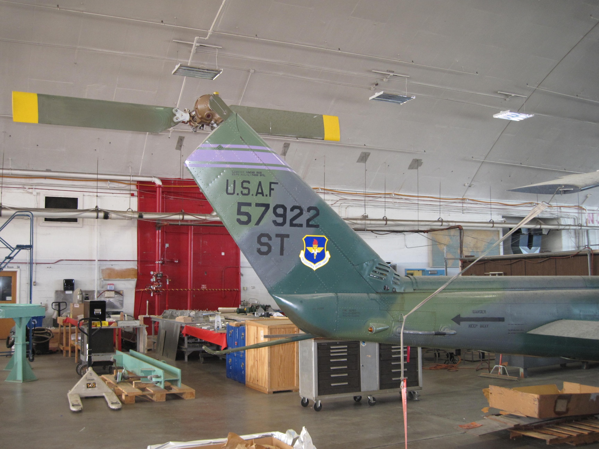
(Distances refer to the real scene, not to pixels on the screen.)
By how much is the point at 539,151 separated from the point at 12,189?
569 inches

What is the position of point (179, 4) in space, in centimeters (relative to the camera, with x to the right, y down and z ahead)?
(-212, -389, 863)

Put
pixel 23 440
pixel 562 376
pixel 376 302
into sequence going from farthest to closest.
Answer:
pixel 562 376 > pixel 23 440 > pixel 376 302

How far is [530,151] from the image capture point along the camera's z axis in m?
14.5

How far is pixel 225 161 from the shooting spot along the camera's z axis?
135 inches

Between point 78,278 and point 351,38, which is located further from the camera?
point 78,278

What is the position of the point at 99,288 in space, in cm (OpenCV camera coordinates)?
(-507, 162, 1242)

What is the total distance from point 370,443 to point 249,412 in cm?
173

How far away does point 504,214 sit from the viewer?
16547mm

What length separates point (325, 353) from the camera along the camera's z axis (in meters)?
6.20

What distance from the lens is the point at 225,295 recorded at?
13695 millimetres

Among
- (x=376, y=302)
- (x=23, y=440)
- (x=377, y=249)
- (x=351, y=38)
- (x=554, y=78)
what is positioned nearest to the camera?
(x=376, y=302)

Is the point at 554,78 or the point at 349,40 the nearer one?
the point at 349,40

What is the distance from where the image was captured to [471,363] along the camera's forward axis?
9.78 metres

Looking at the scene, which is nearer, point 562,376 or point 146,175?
point 562,376

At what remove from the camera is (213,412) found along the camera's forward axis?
5.97 metres

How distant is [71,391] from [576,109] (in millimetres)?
13660

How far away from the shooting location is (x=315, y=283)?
3701mm

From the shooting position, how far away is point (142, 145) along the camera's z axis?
474 inches

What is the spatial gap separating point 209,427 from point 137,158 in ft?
28.5

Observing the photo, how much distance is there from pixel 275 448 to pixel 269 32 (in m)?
8.15

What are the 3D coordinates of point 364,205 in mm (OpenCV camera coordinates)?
(1951, -581, 14727)

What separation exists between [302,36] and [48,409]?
25.1ft
